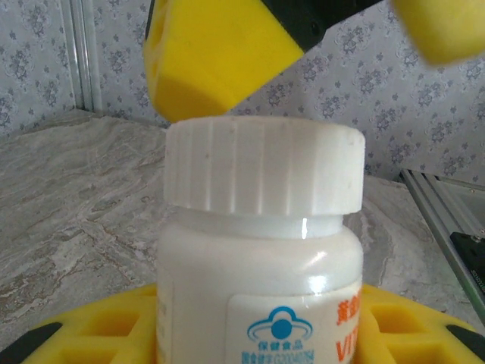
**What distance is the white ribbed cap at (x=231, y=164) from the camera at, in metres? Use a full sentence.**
The depth of the white ribbed cap at (x=231, y=164) is 0.046 m.

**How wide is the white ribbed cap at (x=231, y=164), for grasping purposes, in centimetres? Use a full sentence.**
For the white ribbed cap at (x=231, y=164), the width is 1.5 cm.

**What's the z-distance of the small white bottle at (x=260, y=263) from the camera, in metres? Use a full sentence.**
The small white bottle at (x=260, y=263) has a depth from the camera of 0.046 m.

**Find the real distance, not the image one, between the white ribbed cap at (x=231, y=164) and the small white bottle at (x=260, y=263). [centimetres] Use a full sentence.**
As the crow flies, the white ribbed cap at (x=231, y=164) to the small white bottle at (x=260, y=263) is 1.6 cm.

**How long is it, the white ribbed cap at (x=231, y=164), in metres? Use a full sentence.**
The overall length of the white ribbed cap at (x=231, y=164) works out to 0.038 m.

